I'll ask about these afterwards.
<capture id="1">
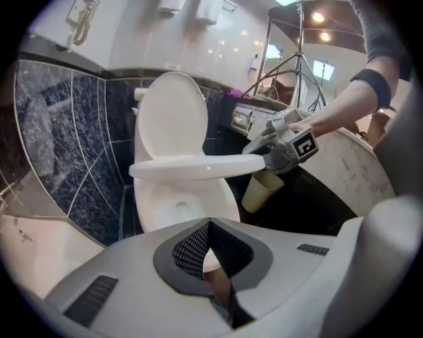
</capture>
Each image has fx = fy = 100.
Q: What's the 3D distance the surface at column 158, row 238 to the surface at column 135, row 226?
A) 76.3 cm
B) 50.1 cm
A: A
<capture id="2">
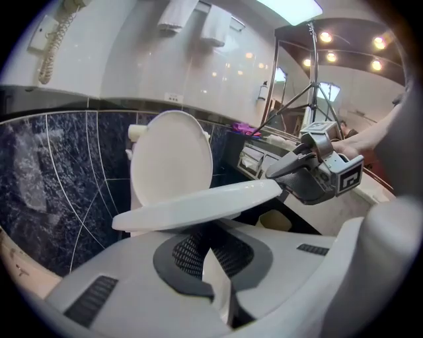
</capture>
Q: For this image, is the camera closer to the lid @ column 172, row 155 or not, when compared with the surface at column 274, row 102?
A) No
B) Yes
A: B
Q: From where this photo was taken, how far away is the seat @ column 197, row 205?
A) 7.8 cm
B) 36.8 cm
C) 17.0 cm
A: A
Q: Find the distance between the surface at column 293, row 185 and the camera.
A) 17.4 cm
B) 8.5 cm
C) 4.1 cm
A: A
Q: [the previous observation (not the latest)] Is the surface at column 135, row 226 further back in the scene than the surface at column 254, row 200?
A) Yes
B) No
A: B
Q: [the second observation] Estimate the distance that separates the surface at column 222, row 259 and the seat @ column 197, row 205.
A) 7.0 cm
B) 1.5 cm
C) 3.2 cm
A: A
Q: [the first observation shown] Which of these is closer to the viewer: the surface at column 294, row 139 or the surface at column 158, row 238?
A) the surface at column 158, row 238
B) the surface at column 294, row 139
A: A
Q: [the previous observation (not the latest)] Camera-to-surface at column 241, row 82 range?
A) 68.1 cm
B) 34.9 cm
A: A
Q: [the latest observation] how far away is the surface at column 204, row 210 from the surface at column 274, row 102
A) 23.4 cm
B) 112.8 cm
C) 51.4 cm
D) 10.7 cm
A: B
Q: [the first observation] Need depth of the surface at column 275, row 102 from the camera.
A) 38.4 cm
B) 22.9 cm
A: A
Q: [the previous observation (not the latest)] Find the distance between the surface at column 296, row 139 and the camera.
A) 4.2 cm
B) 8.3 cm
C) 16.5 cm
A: C
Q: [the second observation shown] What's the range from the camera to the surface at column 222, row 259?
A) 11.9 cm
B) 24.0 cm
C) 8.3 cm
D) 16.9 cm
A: C
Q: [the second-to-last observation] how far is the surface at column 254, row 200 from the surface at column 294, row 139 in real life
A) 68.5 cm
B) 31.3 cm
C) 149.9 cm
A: A
